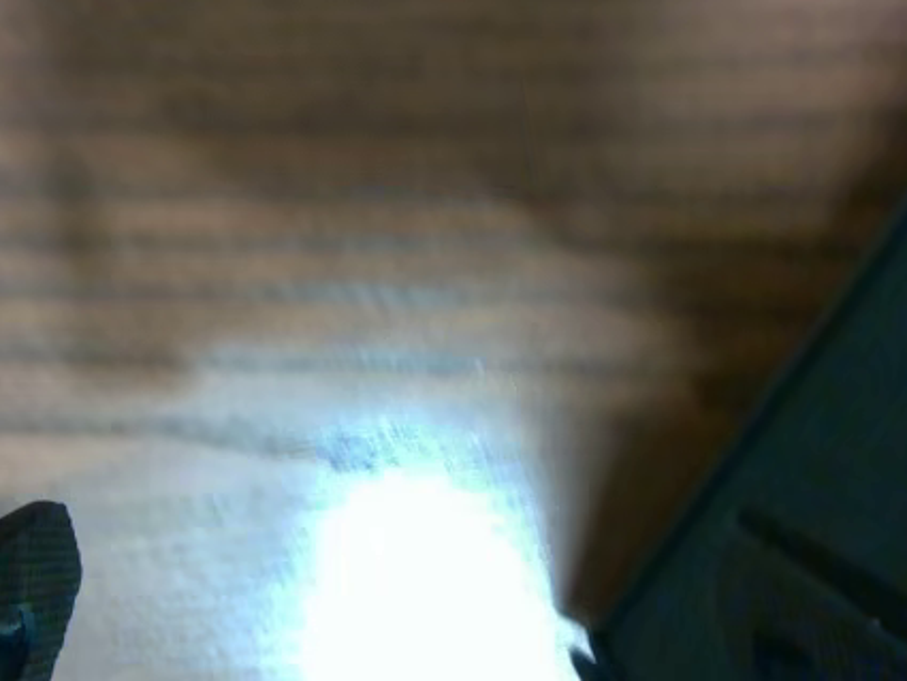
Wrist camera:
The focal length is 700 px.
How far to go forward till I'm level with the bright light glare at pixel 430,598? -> The approach depth from the fingertips to the bright light glare at pixel 430,598 is about 3.8 centimeters.
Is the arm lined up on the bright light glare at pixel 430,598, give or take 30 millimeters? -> no
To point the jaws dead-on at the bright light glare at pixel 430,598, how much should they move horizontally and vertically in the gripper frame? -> To center the bright light glare at pixel 430,598 on the tool axis, the gripper moves 1.0 centimeters right and 5.5 centimeters down.
